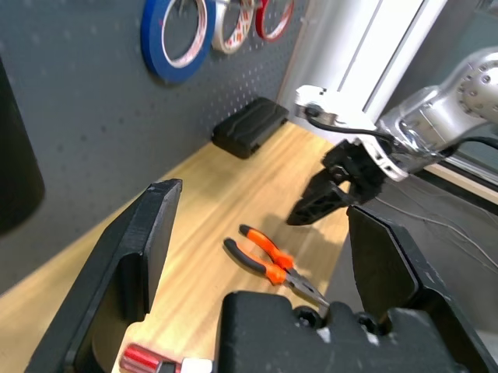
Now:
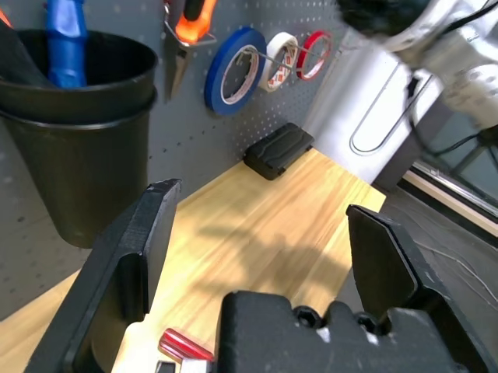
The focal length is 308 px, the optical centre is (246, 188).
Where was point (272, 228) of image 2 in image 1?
[251, 210]
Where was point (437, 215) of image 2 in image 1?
[424, 183]
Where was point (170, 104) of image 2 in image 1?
[95, 65]
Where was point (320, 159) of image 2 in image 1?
[298, 132]
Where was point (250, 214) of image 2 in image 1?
[224, 198]
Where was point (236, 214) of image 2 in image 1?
[208, 200]
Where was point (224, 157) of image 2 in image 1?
[187, 137]
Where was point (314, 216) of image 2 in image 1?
[297, 192]
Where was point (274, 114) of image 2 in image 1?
[240, 86]
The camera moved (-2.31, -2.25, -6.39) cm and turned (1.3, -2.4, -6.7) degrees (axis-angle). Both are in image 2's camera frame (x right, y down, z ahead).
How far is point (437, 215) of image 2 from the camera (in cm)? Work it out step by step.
In image 1: (424, 183)
Lens distortion: small
Without the rotation = (424, 183) rotated by (-1.3, 2.4, 6.7) degrees = (441, 212)
Disparity in x = 441 − 437 = 4 px, too small to triangulate
Depth ≈ 179.1 cm
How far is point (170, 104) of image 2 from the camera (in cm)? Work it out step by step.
In image 1: (95, 65)
Lens distortion: small
Without the rotation = (95, 65) rotated by (-1.3, 2.4, 6.7) degrees = (126, 60)
Disparity in x = 126 − 170 = -44 px
Pixels from centre = 126 − 246 = -120 px
Depth = (focal length × move right − pixels from centre × move ahead) / disparity = (308 × (-2.31) − (-120) × (-6.39)) / (-44) = (-711.48 − 766.8) / (-44) = -1478.28 / (-44) = 33.6 cm
